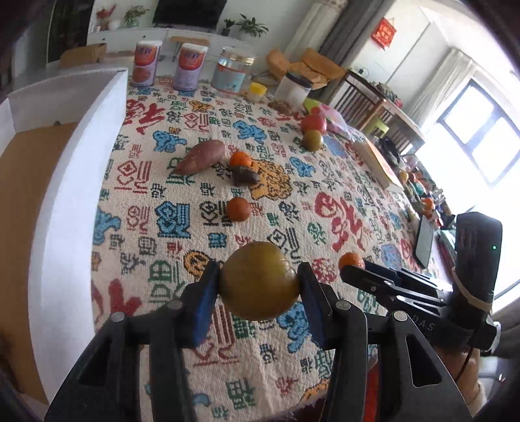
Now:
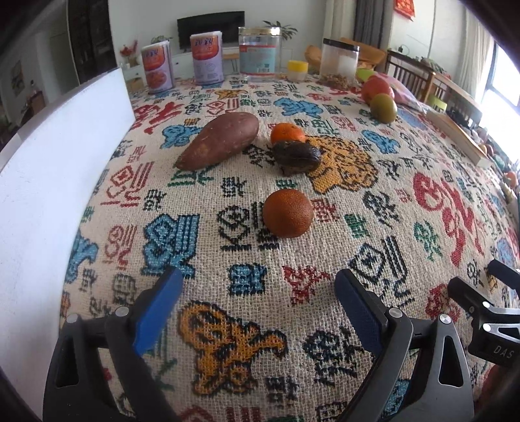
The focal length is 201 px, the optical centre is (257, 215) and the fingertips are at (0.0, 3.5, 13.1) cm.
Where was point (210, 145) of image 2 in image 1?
[197, 162]
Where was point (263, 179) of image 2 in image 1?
[224, 187]
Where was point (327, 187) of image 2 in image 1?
[259, 196]
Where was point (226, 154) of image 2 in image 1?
[204, 168]
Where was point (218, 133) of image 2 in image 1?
[203, 156]
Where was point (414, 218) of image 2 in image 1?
[309, 220]
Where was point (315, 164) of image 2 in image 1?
[254, 183]
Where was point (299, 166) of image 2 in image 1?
[245, 182]
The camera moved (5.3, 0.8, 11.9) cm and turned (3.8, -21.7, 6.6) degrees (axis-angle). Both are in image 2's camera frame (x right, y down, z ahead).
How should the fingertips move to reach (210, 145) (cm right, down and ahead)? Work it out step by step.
Match in image 1: (197, 162)
Lens distortion: small
Corrected for the turn = (197, 162) rotated by (-3.8, 21.7, -6.6) degrees = (270, 181)
Shift in x = 270 - 210 = 60 px
Pixels from centre = 270 - 257 = 13 px
Depth = (focal length * move right - pixels from centre * move ahead) / shift = (201 * 5.3 - 13 * 11.9) / 60 = (1065.3 - 154.7) / 60 = 910.6 / 60 = 15.2 cm
Right of the camera: about -3.8 cm
Down from the camera: about -5.6 cm
From the fingertips = (right, down, depth) - fingertips = (-3.8, -5.6, 15.2) - (0.0, 3.5, 13.1) = (-3.8, -9.1, 2.1) cm
Is that point where the fingertips would close? no
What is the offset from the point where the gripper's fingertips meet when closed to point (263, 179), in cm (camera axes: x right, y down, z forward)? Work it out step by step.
Match in image 1: (224, 187)
Lens distortion: small
Corrected for the turn = (224, 187) rotated by (-3.8, 21.7, -6.6) degrees = (299, 200)
Shift in x = 299 - 263 = 36 px
Pixels from centre = 299 - 257 = 42 px
Depth = (focal length * move right - pixels from centre * move ahead) / shift = (201 * 5.3 - 42 * 11.9) / 36 = (1065.3 - 499.8) / 36 = 565.5 / 36 = 15.7 cm
Right of the camera = (x - centre x) * depth / focal length = (263 - 257) * 15.7 / 201 = 0.5 cm
Down from the camera = (y - centre y) * depth / focal length = (179 - 215) * 15.7 / 201 = -2.8 cm
From the fingertips = (right, down, depth) - fingertips = (0.5, -2.8, 15.7) - (0.0, 3.5, 13.1) = (0.5, -6.3, 2.6) cm
Is that point where the fingertips would close? no
